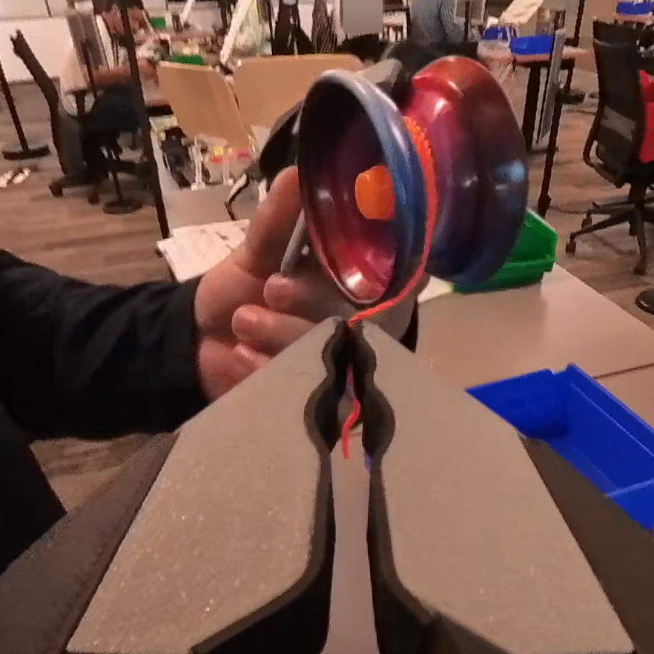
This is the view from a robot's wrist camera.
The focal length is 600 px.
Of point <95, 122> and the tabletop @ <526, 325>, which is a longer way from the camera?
point <95, 122>
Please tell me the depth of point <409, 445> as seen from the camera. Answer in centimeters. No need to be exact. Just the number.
9
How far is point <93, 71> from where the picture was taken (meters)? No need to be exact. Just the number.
3.76
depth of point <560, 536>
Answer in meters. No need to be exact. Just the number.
0.08
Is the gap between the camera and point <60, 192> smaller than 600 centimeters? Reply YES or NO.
YES.
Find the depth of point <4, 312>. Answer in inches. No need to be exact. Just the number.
15
